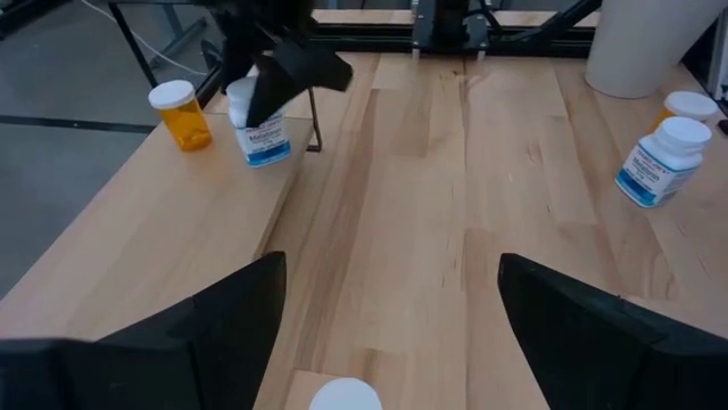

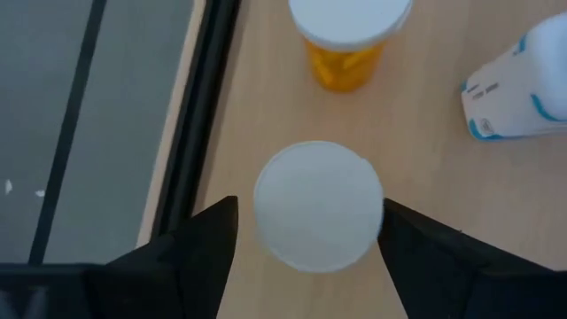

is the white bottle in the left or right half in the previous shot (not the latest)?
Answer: right
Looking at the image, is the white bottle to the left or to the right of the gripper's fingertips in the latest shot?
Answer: right
